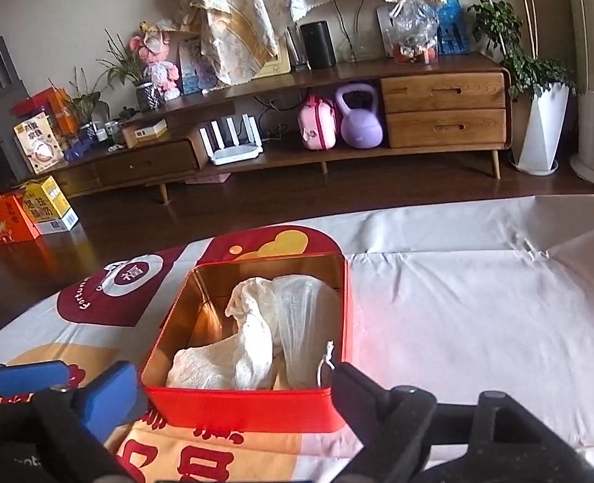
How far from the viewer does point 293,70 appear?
171.0cm

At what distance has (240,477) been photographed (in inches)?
11.43

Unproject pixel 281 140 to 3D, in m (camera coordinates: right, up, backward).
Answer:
(-0.065, 0.464, -1.845)

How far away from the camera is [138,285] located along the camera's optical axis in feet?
1.81

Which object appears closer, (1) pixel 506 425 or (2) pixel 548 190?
(1) pixel 506 425

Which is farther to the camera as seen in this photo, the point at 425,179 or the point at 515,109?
the point at 425,179

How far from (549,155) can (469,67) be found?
1.650 ft

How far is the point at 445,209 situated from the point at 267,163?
4.040ft

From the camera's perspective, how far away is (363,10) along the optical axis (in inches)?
61.53

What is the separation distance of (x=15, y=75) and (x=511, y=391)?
2.70 metres

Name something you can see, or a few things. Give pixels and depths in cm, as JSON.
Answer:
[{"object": "cloth", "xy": [239, 350], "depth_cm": 34.4}, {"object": "bag", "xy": [302, 322], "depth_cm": 37.1}]

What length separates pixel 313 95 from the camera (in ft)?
5.30

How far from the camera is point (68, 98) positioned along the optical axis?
1.94 m

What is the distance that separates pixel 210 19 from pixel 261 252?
1364mm

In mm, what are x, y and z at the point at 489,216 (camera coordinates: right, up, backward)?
(270, 38, -527)

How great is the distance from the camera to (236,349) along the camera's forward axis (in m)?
0.35

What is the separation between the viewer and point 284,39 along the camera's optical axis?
5.286ft

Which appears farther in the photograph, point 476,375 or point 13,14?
point 13,14
